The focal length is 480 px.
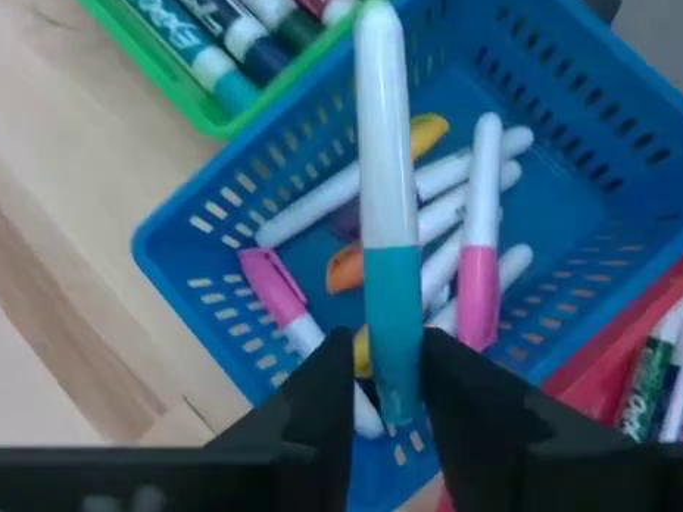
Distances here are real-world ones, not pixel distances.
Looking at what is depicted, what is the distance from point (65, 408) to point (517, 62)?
0.23 meters

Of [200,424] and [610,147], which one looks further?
[200,424]

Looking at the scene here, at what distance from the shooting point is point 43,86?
0.730 ft

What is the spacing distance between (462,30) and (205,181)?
0.11m

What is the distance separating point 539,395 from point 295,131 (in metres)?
0.12

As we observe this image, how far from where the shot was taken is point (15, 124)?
0.727 ft

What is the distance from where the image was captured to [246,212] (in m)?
0.17

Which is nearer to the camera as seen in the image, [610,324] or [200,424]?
[610,324]

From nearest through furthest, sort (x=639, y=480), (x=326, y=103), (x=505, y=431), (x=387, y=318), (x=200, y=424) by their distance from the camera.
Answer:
(x=639, y=480), (x=505, y=431), (x=387, y=318), (x=326, y=103), (x=200, y=424)

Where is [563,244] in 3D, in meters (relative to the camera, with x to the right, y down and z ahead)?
(0.087, -0.004, 0.187)

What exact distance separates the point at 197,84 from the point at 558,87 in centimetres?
13.8

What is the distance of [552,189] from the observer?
0.623ft

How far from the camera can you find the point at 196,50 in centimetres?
19.3

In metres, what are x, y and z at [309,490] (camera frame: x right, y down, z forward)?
(-0.003, 0.025, 0.050)

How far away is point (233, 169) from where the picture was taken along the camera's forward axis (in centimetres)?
15.2

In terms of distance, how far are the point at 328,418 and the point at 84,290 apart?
18.1 cm

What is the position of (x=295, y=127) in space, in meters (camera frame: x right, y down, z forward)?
(-0.015, -0.042, 0.157)

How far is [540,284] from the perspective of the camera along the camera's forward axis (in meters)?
0.18

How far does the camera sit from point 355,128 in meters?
0.18

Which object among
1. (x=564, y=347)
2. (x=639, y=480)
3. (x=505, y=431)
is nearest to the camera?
(x=639, y=480)

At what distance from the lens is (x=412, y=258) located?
98 millimetres

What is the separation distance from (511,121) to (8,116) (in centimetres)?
22.7

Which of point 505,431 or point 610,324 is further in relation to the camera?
point 610,324
